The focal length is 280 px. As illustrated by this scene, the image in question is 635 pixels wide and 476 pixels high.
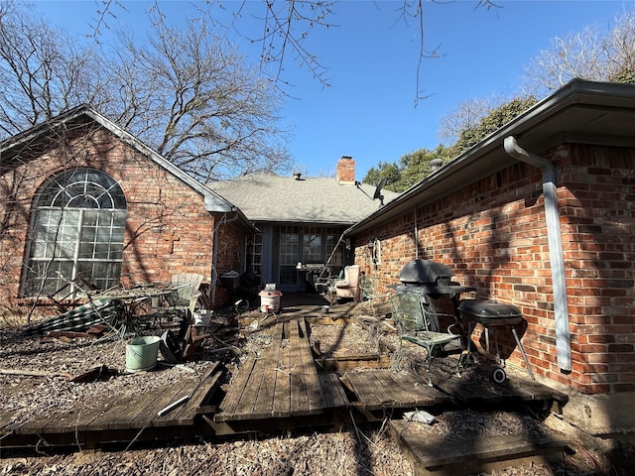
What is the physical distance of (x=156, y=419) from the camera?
8.26ft

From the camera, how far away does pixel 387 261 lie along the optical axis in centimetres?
788

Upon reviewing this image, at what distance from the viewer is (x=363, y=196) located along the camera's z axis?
14102mm

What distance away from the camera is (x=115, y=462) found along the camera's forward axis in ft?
7.91

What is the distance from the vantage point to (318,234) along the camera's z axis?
12.2 meters

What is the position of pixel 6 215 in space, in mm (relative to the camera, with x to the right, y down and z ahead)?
(-7375, -529, 6699)

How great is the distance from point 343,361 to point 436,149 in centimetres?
2201

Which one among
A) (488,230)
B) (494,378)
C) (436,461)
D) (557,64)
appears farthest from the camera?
(557,64)

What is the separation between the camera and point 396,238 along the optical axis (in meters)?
7.34

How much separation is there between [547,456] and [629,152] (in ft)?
10.1

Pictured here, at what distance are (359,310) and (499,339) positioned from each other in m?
3.98

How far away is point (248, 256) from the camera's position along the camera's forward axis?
38.3ft

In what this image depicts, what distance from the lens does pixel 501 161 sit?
11.6ft

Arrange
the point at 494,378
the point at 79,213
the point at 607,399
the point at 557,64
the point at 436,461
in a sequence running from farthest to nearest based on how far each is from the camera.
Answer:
the point at 557,64
the point at 79,213
the point at 494,378
the point at 607,399
the point at 436,461

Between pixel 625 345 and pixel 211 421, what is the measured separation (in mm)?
3930

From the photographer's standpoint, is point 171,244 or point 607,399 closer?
point 607,399

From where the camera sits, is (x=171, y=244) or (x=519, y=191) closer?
(x=519, y=191)

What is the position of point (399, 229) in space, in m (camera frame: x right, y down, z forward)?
(2.08, -0.21, 7.19)

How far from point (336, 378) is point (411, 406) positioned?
96cm

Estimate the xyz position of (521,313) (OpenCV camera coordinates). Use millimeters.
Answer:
(2334, 869, 3234)

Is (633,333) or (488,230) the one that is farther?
(488,230)

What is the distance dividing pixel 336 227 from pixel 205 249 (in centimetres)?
632

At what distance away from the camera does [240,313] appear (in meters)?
7.01
